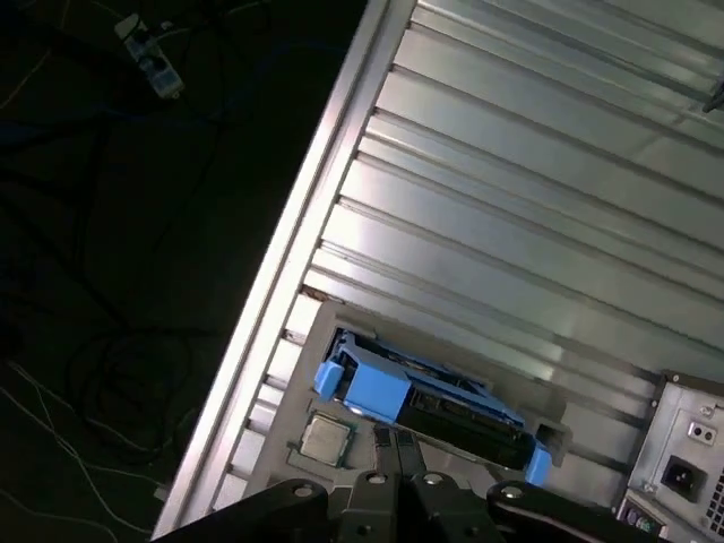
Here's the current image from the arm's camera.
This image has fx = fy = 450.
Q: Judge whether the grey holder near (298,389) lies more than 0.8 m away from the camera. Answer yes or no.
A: No
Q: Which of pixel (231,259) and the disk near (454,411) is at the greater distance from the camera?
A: Pixel (231,259)
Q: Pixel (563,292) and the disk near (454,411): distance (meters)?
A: About 0.208 m
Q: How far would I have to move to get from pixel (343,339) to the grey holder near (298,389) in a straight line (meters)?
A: About 0.094 m
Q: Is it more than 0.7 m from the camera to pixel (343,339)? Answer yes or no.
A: No
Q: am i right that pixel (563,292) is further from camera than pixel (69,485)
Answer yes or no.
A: No
